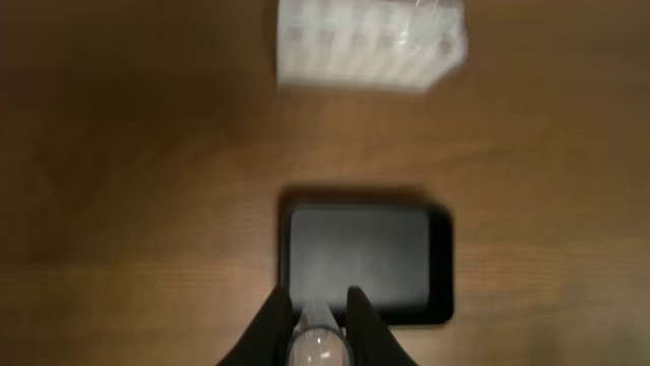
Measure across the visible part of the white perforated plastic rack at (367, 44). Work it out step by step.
True size ≈ 19.3 cm
Opposite edges: (277, 46), (466, 46)
Size in the image = 466 − 277 = 189 px
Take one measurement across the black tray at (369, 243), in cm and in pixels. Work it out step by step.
True size ≈ 19.1 cm
Opposite edges: (280, 261), (452, 258)
Size in the image = √((452 − 280)² + (261 − 258)²) = 172 px
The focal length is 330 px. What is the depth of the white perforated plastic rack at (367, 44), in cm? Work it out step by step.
Distance from the camera = focal length × true size ÷ size in the image = 330 × 19.3 ÷ 189 = 33.7 cm
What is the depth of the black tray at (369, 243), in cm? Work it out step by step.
Distance from the camera = focal length × true size ÷ size in the image = 330 × 19.1 ÷ 172 = 36.6 cm
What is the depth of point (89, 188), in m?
0.35
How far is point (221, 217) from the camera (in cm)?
36.5
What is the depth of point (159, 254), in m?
0.35
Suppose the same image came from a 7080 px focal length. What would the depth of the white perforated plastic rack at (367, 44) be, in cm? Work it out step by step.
Distance from the camera = focal length × true size ÷ size in the image = 7080 × 19.3 ÷ 189 = 723.0 cm
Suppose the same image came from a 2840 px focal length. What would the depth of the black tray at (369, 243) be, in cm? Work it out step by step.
Distance from the camera = focal length × true size ÷ size in the image = 2840 × 19.1 ÷ 172 = 315.4 cm
